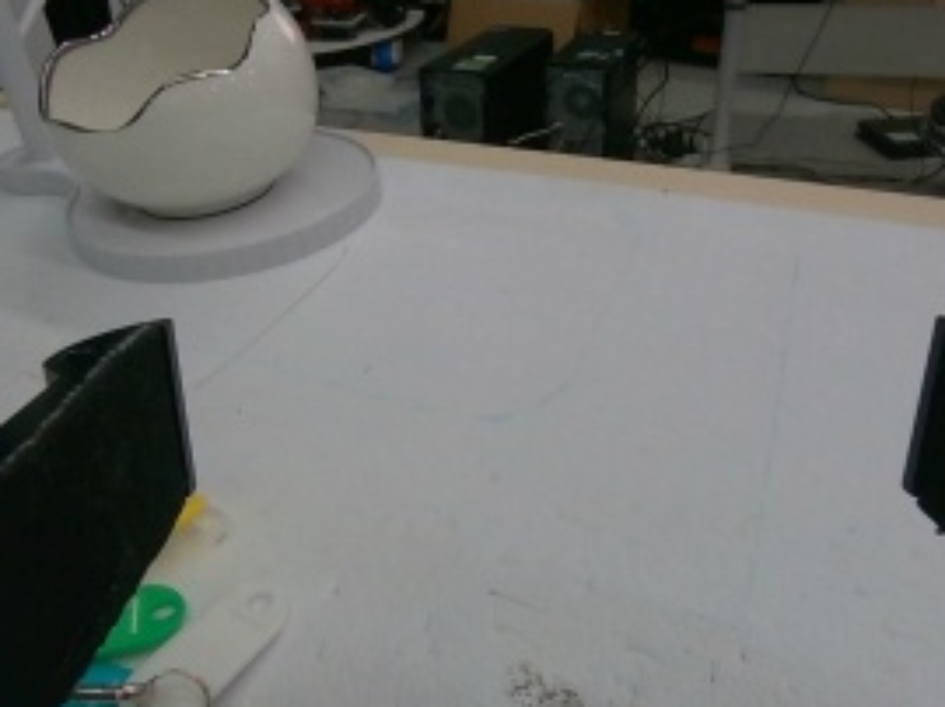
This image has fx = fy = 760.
Does the white bowl at 180,96 measure less than 23 cm from side to side?

Yes

Checking: how far is the white bowl at 180,96 from my camera right now? (Unit: centimeters) Just the number.

32.5

